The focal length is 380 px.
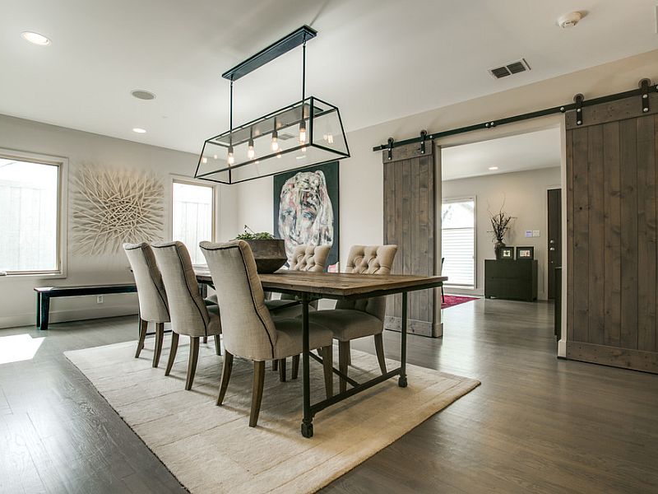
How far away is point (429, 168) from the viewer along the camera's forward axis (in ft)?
13.9

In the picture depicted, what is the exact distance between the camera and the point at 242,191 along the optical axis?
7141mm

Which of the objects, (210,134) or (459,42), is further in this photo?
(210,134)

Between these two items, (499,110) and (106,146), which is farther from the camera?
(106,146)

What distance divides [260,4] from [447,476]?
287 cm

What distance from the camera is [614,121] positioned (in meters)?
3.07

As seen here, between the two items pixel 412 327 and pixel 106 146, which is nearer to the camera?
pixel 412 327

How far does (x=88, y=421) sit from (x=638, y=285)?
3.97m

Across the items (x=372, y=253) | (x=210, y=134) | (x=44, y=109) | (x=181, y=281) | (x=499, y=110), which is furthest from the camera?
(x=210, y=134)

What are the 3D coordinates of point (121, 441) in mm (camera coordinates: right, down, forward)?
(-1033, 970, 1897)

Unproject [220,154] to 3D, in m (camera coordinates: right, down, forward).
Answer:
(-1.07, -0.91, 3.73)

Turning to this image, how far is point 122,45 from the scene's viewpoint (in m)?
3.02

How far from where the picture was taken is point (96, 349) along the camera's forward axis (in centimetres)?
368

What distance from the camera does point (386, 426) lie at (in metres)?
2.01

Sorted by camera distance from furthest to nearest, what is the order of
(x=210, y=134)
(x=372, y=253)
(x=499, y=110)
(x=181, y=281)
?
(x=210, y=134) → (x=499, y=110) → (x=372, y=253) → (x=181, y=281)

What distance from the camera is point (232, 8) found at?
253 cm

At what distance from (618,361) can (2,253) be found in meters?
6.73

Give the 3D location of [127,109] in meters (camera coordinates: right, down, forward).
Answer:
(-2.36, -1.61, 4.48)

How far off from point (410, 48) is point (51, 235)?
16.8ft

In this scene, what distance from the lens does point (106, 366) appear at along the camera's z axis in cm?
312

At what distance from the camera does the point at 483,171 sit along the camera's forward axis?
7.64 metres

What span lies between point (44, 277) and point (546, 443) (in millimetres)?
5799

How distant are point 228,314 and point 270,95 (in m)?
2.68
